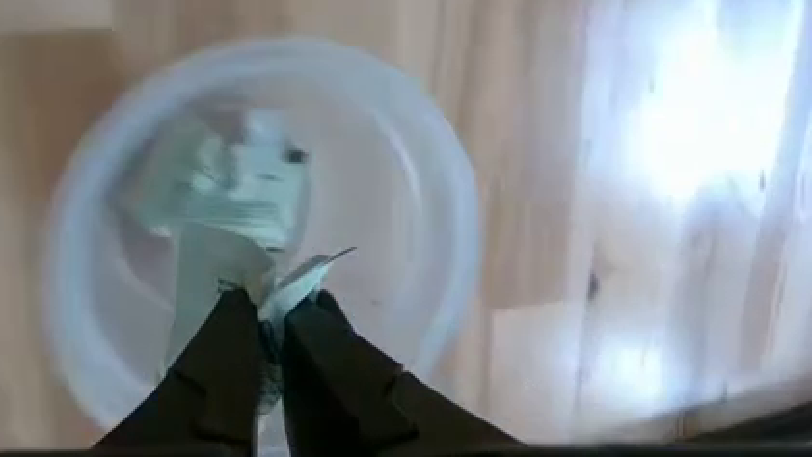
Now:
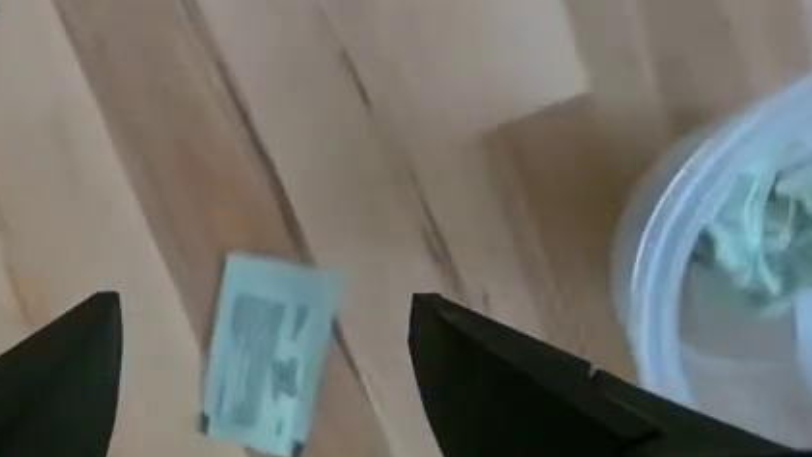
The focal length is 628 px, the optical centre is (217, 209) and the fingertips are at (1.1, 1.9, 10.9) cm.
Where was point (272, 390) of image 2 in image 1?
out of view
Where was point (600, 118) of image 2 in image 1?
[117, 56]
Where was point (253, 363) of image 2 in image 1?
out of view
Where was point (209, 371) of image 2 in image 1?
out of view
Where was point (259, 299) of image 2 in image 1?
out of view
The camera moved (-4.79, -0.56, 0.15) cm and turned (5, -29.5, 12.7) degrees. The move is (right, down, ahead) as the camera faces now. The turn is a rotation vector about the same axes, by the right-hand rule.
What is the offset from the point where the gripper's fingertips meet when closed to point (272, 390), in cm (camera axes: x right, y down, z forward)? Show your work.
In image 1: out of view, so can't triangulate
Depth ≈ 18.9 cm
Right of the camera = (x - centre x) · depth / focal length = (272 - 217) · 18.9 / 628 = 1.7 cm
Down from the camera = (y - centre y) · depth / focal length = (390 - 209) · 18.9 / 628 = 5.4 cm
Offset = (right, down, depth) - fingertips = (1.7, 5.4, 18.9) - (1.1, 1.9, 10.9) = (0.6, 3.5, 8.0) cm
If I closed now, would that point be between the fingertips? no
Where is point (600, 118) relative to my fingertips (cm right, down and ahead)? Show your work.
In image 1: (117, 56)
Lens distortion: small
Without the rotation = (117, 56) rotated by (-5, 29.5, -12.7) degrees = (420, 98)
Shift in x = 420 - 600 = -180 px
Pixels from centre = 420 - 217 = 203 px
Depth = (focal length · move right - pixels from centre · move ahead) / shift = (628 · (-4.79) - 203 · 0.15) / (-180) = (-3008.12 - 30.45) / (-180) = -3038.57 / (-180) = 16.9 cm
Right of the camera = (x - centre x) · depth / focal length = (600 - 217) · 16.9 / 628 = 10.3 cm
Down from the camera = (y - centre y) · depth / focal length = (118 - 209) · 16.9 / 628 = -2.4 cm
Offset = (right, down, depth) - fingertips = (10.3, -2.4, 16.9) - (1.1, 1.9, 10.9) = (9.2, -4.3, 6.0) cm
If I closed now, would that point be between the fingertips? no
